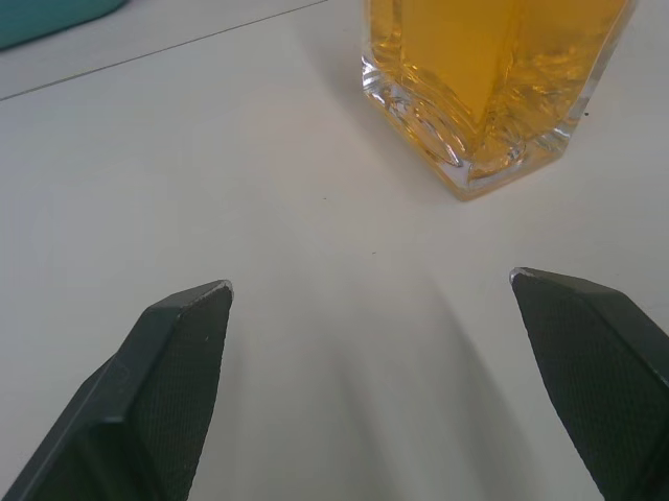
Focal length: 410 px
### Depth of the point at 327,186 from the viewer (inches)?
Along the camera's viewing axis, the point at 327,186 is 6.7 inches out.

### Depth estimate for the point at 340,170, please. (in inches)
The distance from the camera to the point at 340,170 comes out to 6.9 inches.

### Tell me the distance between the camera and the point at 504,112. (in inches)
Along the camera's viewing axis, the point at 504,112 is 5.7 inches out.

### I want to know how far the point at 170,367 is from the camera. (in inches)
The point at 170,367 is at a depth of 2.6 inches.

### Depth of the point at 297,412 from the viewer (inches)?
Along the camera's viewing axis, the point at 297,412 is 4.6 inches out.

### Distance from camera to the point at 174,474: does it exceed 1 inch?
Yes.

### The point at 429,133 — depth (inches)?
The point at 429,133 lies at roughly 6.9 inches from the camera.

